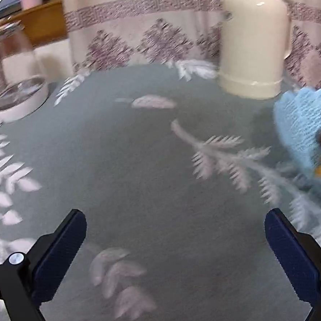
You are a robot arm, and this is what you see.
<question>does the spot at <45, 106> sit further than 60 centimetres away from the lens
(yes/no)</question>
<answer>no</answer>
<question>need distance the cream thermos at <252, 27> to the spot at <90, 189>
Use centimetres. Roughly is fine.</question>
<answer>33 centimetres</answer>
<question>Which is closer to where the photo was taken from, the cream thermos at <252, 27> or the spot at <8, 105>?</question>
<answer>the cream thermos at <252, 27></answer>
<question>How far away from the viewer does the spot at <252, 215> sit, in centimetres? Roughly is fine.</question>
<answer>18 centimetres</answer>
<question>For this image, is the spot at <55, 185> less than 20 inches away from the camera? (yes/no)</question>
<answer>yes</answer>
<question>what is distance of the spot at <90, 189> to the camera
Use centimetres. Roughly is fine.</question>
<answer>23 centimetres</answer>
